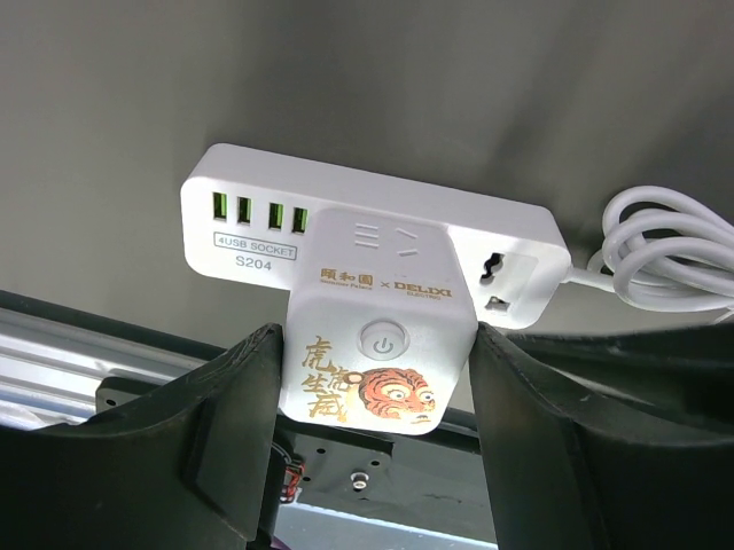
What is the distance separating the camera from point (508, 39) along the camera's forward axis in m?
0.16

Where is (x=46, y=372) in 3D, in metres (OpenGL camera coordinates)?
(-0.213, -0.063, -0.288)

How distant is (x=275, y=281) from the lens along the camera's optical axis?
0.20m

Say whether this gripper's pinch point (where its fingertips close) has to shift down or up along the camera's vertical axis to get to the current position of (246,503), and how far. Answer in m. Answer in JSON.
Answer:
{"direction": "down", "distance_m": 0.035}

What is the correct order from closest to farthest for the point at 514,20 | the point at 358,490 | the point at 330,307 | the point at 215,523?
the point at 215,523
the point at 330,307
the point at 514,20
the point at 358,490

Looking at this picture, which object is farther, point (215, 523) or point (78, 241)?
point (78, 241)

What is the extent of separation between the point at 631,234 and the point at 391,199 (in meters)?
0.10

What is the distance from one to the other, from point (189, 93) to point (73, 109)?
0.168 ft

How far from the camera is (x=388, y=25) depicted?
6.36 inches

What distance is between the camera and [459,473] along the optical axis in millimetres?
339

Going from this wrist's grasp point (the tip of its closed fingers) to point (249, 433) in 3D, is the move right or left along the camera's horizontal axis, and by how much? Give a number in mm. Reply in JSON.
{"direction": "left", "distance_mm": 31}

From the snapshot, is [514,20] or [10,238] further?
[10,238]

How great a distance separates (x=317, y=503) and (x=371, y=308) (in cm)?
29.8

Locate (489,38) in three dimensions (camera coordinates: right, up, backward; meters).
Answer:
(0.043, 0.087, -0.162)

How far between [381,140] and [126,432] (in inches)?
6.06

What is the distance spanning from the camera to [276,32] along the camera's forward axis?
0.16 metres

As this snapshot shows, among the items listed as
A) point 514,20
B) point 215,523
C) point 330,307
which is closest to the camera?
point 215,523

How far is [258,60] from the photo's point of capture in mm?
170

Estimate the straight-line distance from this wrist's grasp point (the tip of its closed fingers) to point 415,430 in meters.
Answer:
0.04

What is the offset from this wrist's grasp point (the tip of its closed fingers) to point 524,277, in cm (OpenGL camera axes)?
(6.3, 1.8, -4.0)

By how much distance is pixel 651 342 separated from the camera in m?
0.15

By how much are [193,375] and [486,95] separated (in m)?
0.15

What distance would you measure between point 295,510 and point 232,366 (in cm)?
33.4

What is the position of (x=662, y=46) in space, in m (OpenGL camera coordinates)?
(0.106, 0.084, -0.162)

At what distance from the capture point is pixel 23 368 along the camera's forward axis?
0.939 feet

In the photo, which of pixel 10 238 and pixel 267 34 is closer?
pixel 267 34

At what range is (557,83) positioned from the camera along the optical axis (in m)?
0.17
